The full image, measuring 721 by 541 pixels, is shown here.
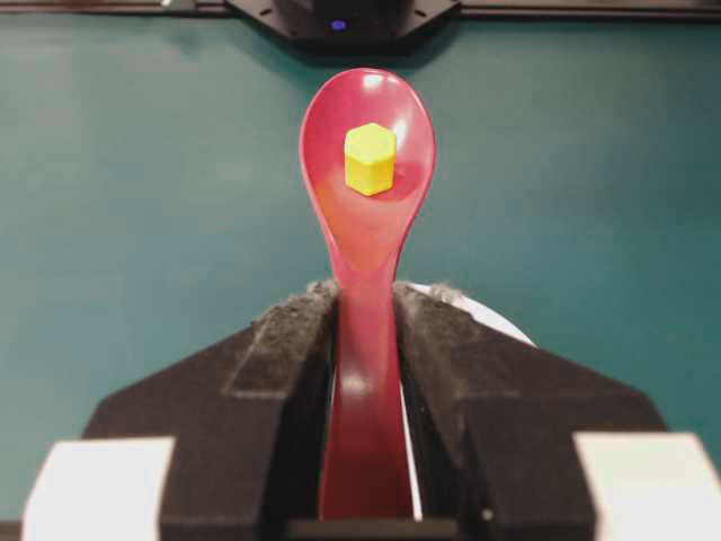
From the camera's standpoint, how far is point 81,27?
648mm

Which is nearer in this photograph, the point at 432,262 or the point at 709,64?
the point at 432,262

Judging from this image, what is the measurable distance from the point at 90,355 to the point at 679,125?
0.46 metres

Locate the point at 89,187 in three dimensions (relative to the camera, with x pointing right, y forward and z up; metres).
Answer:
(-0.186, 0.510, 0.065)

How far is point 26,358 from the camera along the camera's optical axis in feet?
1.36

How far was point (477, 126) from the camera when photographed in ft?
1.83

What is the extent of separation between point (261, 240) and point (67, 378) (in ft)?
0.48

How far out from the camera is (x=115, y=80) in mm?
596

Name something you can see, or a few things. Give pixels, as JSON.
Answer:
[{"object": "block", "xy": [371, 158]}, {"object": "spoon", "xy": [366, 225]}]

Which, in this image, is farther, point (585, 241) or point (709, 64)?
point (709, 64)

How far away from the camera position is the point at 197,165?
52.7cm

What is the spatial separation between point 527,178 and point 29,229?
342 millimetres

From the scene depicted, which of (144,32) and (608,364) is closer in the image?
(608,364)

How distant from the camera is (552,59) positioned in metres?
0.62

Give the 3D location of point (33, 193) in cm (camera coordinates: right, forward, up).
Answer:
(-22.3, 50.6, 6.1)

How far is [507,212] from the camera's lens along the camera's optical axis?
19.60 inches

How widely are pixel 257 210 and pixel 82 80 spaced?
0.22 metres

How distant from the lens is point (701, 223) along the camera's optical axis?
0.49 metres
